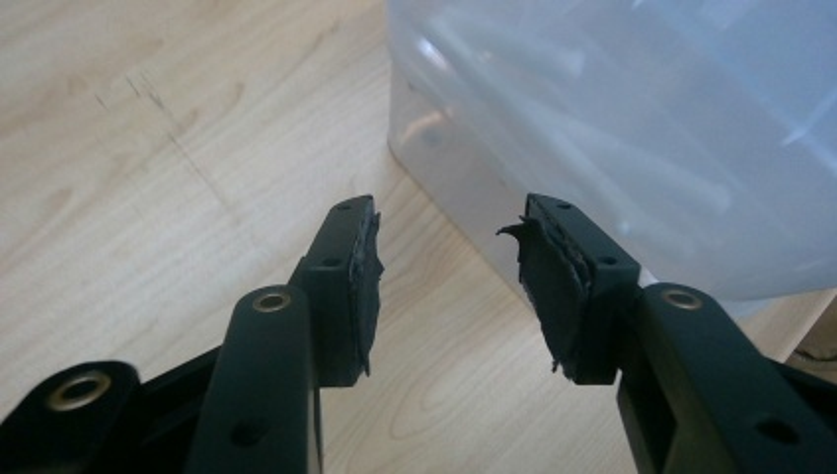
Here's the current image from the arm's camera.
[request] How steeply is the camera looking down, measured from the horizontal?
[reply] 73 deg.
